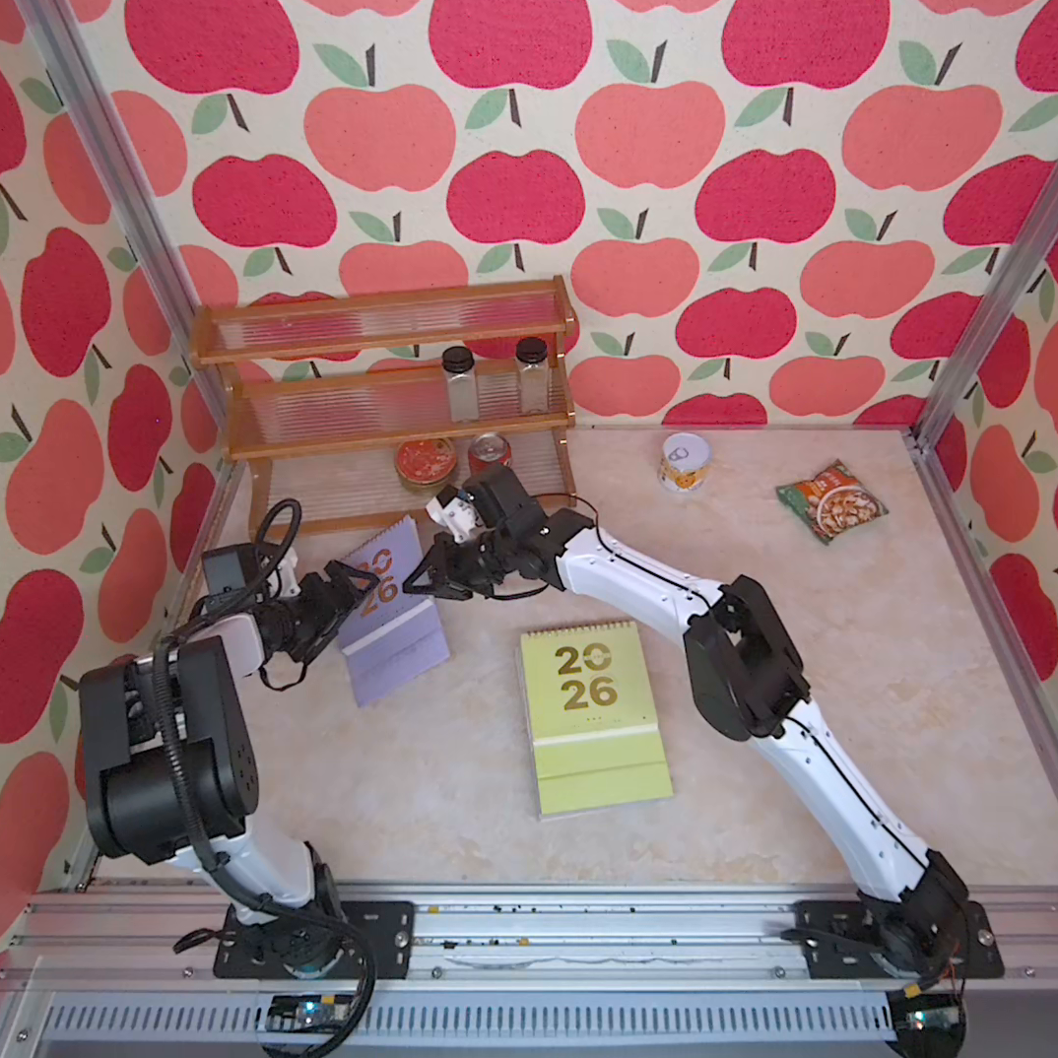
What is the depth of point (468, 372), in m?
0.968
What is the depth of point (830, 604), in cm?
101.6
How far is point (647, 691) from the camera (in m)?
0.870
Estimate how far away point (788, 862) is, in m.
0.805
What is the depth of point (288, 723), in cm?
90.7
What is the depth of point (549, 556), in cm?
77.2
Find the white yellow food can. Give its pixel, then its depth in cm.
(685, 455), 111.3 cm
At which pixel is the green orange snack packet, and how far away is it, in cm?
(829, 503), 109.3 cm
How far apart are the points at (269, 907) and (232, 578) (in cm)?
32.2
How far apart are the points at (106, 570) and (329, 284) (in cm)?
49.0
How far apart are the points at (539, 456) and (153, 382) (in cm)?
58.4
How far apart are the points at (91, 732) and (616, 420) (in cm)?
93.1
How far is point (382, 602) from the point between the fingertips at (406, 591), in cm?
4.0
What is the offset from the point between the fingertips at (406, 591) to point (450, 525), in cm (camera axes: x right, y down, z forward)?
6.1, -8.7, -2.8
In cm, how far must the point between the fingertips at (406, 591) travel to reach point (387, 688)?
12.4
